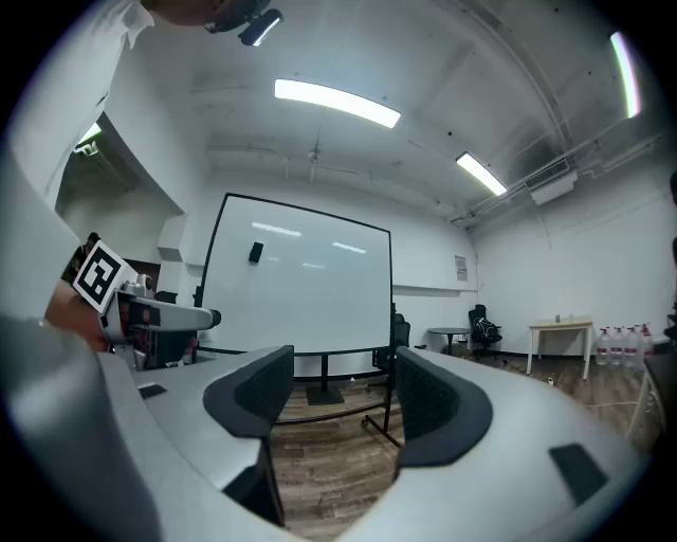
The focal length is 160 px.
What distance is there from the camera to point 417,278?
278.0 cm

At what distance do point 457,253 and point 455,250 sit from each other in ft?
0.321

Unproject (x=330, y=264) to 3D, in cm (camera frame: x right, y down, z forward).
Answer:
(-5.9, -4.2, 100.5)

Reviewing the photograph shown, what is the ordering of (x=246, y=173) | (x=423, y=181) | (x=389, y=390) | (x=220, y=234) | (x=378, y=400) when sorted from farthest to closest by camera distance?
(x=423, y=181) → (x=246, y=173) → (x=378, y=400) → (x=389, y=390) → (x=220, y=234)

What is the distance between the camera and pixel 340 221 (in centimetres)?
109.9

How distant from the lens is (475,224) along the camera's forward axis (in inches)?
134.65

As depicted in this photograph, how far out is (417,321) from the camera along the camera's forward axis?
2.714 meters

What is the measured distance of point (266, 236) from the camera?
0.902 meters

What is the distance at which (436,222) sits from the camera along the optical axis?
3250mm

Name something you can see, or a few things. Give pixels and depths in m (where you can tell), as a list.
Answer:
- white table [560, 324]
- whiteboard [297, 286]: 0.905 m

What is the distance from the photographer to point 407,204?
120.67 inches

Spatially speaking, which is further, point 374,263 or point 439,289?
point 439,289

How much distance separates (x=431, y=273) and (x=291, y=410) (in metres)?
3.141

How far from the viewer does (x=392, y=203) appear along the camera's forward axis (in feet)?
9.756

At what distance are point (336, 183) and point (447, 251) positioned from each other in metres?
2.780

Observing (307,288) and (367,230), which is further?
(367,230)

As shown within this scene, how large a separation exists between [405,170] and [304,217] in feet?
8.128

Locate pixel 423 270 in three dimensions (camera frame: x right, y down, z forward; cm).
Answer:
(160.9, -0.5, 286.1)
